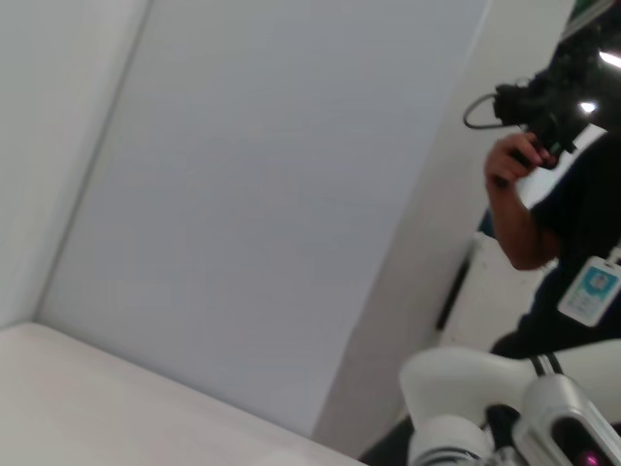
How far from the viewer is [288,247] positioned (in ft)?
2.477

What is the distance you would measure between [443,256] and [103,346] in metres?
1.021

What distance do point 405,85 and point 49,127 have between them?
0.411m

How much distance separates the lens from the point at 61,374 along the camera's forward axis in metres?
0.668

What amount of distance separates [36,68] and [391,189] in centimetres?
41.6

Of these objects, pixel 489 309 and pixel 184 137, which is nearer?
pixel 184 137

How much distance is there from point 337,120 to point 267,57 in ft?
0.381

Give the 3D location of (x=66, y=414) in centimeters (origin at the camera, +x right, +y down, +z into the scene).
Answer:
(-23.3, 17.5, 58.6)

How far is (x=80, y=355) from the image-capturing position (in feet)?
2.415

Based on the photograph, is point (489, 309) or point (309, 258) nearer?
point (309, 258)

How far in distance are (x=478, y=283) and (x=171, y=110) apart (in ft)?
3.554

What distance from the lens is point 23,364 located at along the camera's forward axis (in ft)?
2.140

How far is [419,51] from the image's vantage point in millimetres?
723

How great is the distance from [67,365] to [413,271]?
1.031m

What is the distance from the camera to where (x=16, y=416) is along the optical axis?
0.548 metres

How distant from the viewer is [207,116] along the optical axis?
74.7 centimetres

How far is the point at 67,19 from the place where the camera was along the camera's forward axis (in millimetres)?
581

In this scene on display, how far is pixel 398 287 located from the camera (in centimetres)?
154.9

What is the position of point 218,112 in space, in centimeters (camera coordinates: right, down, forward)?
(-10.7, -15.6, 74.5)

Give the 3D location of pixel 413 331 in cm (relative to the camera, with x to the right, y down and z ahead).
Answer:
(29.1, 25.4, 156.7)

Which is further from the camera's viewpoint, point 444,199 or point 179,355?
point 444,199
